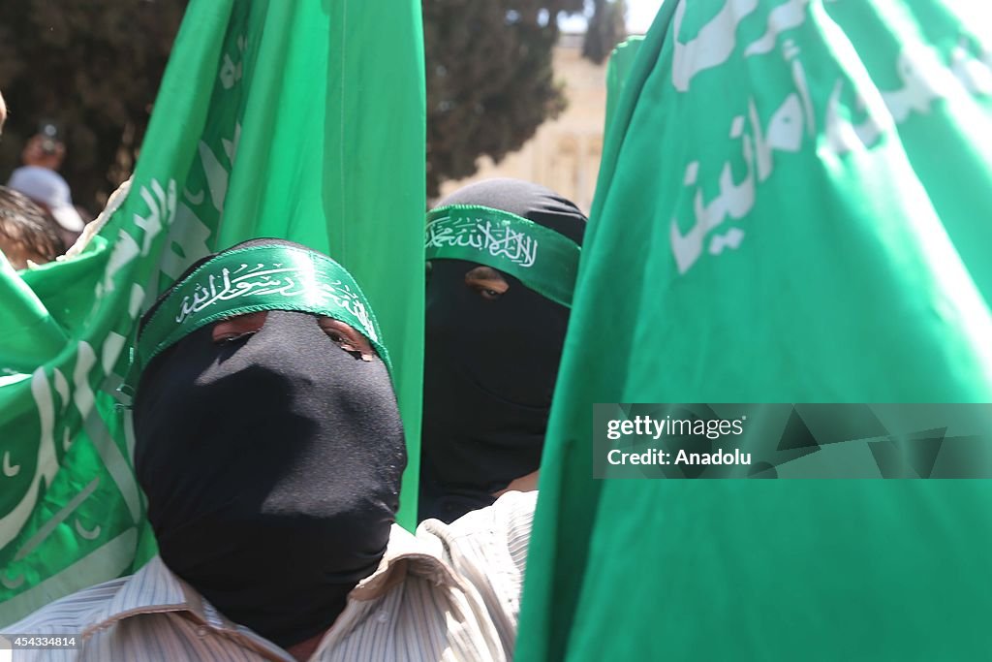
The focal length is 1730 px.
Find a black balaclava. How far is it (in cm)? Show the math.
Pixel: (267, 468)
Edges: (232, 248), (300, 642)
Size in the image = sqrt((300 - 232)^2 + (642 - 248)^2) = 400 px
Physical size: about 30.2 cm
Depth = focal length * physical size / size in the image = 1730 * 30.2 / 400 = 130.6 cm
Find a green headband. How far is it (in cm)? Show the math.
Pixel: (259, 293)
Edges: (160, 304), (356, 285)
Size in the image = sqrt((356 - 160)^2 + (304 - 285)^2) = 197 px
Physical size: about 15.8 cm
Depth = focal length * physical size / size in the image = 1730 * 15.8 / 197 = 138.8 cm
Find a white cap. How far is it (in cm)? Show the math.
Pixel: (47, 194)
Edges: (17, 168), (82, 225)
Size in the image = sqrt((82 - 17)^2 + (225 - 168)^2) = 86 px
Physical size: about 16.1 cm
Depth = focal length * physical size / size in the image = 1730 * 16.1 / 86 = 323.9 cm
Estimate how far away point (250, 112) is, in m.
1.792
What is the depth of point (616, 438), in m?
1.016
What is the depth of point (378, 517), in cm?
130.7
